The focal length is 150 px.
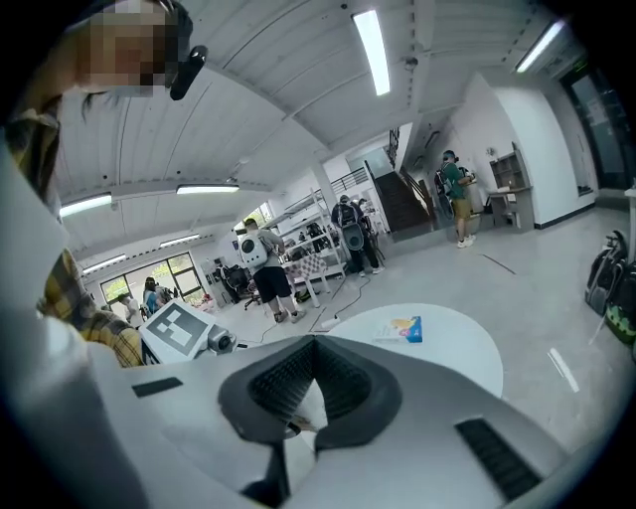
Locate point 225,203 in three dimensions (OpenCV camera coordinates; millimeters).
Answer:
(-2443, -1538, 3458)

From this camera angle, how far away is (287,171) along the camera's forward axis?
11.163 ft

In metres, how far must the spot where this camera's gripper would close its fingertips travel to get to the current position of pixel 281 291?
2.04

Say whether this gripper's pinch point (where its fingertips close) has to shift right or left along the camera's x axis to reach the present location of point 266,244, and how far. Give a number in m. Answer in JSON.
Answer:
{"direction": "left", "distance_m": 0.661}

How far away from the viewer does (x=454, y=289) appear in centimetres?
126.0

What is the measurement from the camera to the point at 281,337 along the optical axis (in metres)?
1.82

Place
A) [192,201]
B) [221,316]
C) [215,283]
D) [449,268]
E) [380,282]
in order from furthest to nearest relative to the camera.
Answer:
[215,283], [221,316], [192,201], [380,282], [449,268]

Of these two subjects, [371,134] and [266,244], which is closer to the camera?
[266,244]

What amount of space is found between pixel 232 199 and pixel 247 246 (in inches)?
101.95

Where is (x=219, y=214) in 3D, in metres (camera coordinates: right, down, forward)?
(-2.933, -1.410, 3.902)

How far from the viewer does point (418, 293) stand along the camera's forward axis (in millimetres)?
1535

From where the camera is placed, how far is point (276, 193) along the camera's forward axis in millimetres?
3866

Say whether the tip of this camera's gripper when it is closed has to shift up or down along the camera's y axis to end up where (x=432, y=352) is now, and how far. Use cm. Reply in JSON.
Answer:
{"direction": "down", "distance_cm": 15.6}

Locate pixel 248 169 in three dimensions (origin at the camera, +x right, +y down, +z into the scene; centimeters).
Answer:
(-141.1, -188.8, 264.7)

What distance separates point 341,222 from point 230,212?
3628mm

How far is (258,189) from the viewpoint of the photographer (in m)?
3.41

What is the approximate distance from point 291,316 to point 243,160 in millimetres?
2527

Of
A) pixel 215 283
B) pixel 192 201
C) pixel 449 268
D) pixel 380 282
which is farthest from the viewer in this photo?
pixel 215 283

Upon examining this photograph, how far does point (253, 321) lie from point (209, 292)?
3211 mm

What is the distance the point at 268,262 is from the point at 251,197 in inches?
115.29

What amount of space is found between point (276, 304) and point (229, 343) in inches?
86.88

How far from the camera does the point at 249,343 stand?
6.311 ft

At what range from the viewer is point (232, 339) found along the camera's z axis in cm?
16.4

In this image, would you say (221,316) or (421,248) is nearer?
(421,248)

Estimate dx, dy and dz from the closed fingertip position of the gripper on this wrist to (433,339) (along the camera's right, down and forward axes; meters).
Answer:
(0.295, 0.141, 0.189)

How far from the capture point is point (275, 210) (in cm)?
615.1

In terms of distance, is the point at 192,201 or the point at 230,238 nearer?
the point at 192,201
